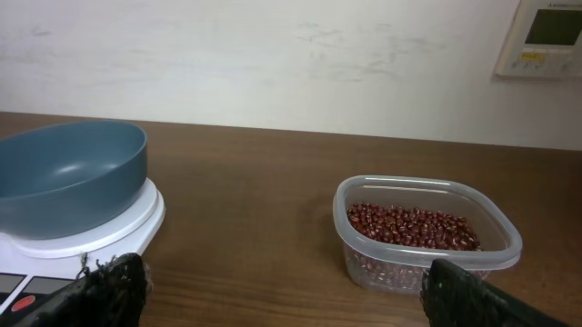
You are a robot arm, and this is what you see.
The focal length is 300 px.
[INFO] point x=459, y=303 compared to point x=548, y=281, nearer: point x=459, y=303
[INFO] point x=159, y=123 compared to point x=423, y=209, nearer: point x=423, y=209
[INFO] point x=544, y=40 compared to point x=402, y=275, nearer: point x=402, y=275
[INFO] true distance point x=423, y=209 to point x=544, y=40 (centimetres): 42
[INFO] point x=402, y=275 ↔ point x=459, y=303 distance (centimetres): 20
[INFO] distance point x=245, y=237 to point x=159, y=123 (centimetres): 41
